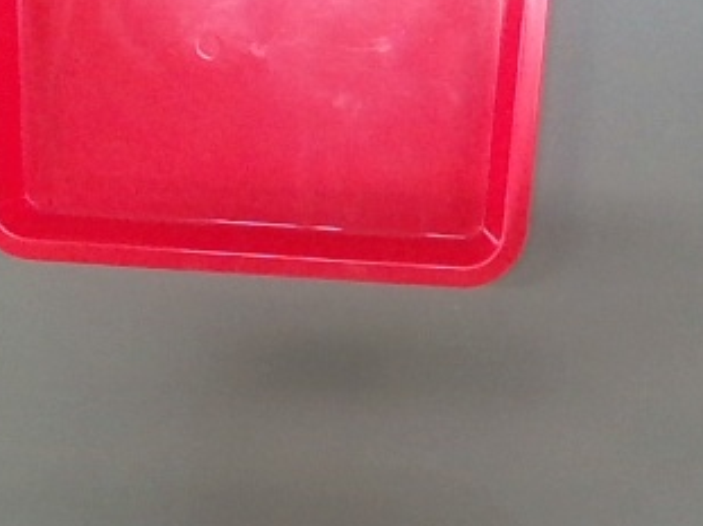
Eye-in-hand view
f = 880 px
Judging by eye, the spot at pixel (563, 470) is 0.585m from the camera.
Given the spot at pixel (453, 37) and the spot at pixel (398, 522), the farther one from the lens is the spot at pixel (398, 522).
The camera depth at the spot at pixel (380, 342) is 0.568m.
From the viewpoint of this photo, the spot at pixel (683, 129) is 0.526m away.
In this image, the depth of the spot at pixel (159, 387) is roughly 0.584m.
Looking through the camera, the spot at pixel (575, 190) is about 0.538m away.
